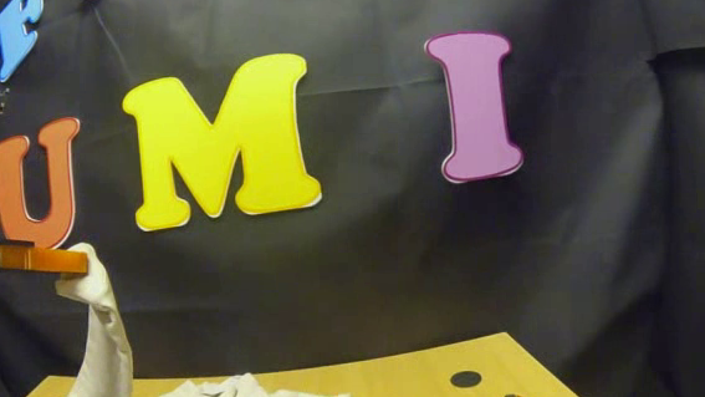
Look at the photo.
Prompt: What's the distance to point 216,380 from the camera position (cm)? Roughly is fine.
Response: 71 centimeters.

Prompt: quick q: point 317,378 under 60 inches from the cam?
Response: Yes.

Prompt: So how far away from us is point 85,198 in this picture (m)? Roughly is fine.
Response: 0.68 meters.

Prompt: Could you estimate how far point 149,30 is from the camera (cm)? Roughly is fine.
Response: 67 centimeters.

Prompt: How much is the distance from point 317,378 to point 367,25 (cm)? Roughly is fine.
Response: 75 centimeters.

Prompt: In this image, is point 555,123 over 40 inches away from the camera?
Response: No.

